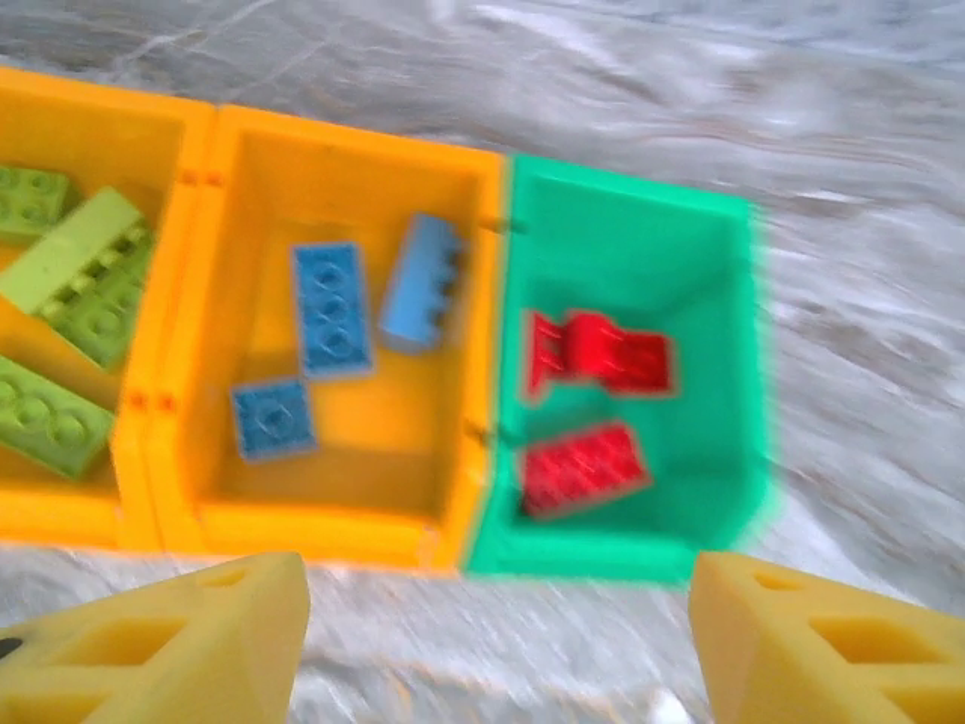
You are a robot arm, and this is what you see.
(1) Looking across the image horizontally, which side of the orange bin located at (389, 489) are the gripper fingers on?
Solution: Right
(2) The spot occupied by the blue brick located at (416, 300) is where the lime brick located at (49, 423) needs to end up; what move in the camera's left/right, up/down and forward/back directions gets it there? Measure in centimeters.
Solution: Right 15.7 cm, up 5.5 cm and forward 2.4 cm
(3) Is the gripper's fingertip position short of the blue block located at (329, 282) after moving 45 cm forward? (Y/N)
Solution: N
(4) To widen the gripper's gap from the blue block located at (329, 282), is a move to the left or to the right needed?
Solution: Right
(5) Going by the picture alone, is the blue brick located at (416, 300) up or down from the orange bin located at (389, 489)? One word.
Solution: Up
(6) On screen, relative to the orange bin located at (389, 489), is the blue block located at (329, 282) up or down?
Solution: Up
